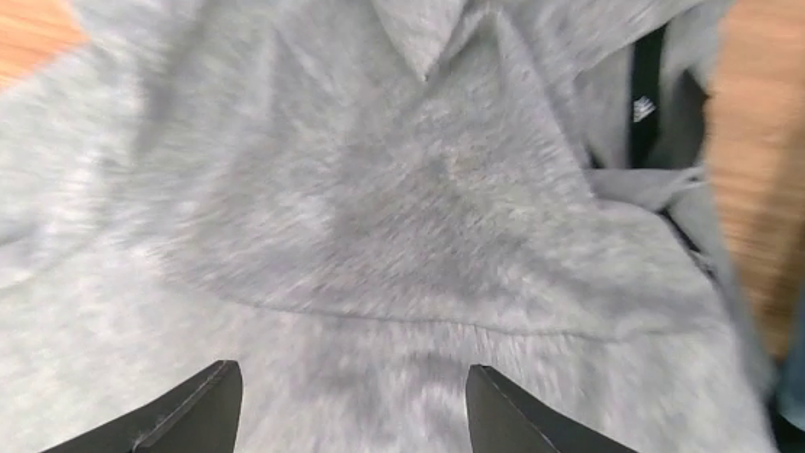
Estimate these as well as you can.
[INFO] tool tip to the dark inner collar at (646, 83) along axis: 105 millimetres
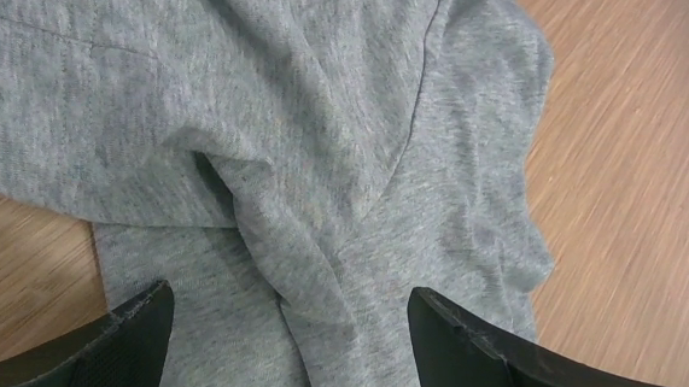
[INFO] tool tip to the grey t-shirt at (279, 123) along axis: 61 millimetres
